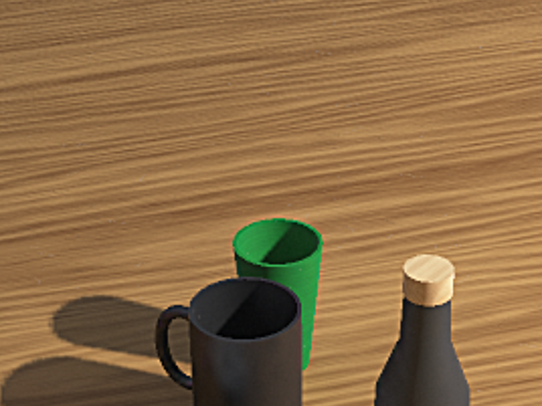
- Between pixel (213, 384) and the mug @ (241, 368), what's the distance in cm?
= 3
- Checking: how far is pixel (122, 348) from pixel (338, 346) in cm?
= 18
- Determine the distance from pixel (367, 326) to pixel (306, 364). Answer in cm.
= 8
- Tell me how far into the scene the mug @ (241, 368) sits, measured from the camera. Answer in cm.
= 106
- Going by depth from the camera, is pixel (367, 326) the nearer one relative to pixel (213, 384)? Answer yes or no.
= No
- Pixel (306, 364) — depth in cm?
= 120
